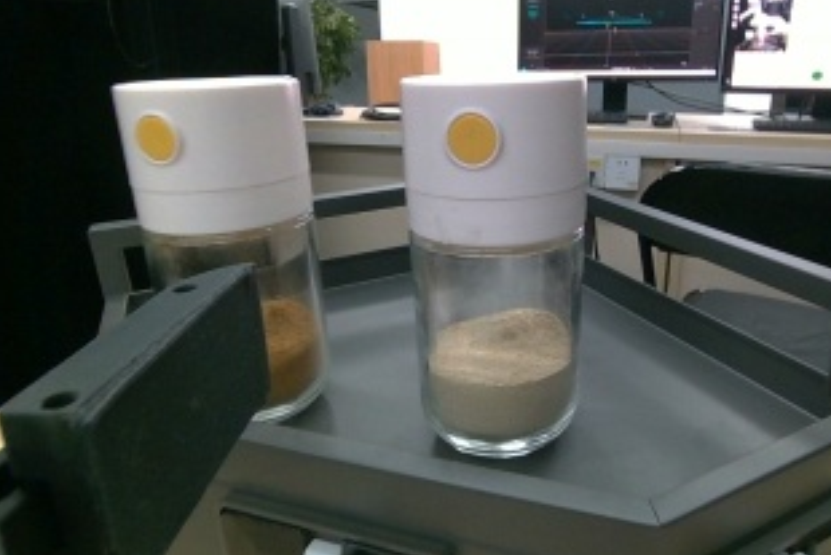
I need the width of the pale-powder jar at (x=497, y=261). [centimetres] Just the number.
6.0
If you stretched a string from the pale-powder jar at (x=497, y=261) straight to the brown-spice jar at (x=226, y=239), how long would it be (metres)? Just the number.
0.098
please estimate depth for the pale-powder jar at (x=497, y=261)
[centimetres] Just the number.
19.3
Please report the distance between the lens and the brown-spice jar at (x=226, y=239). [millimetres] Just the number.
207
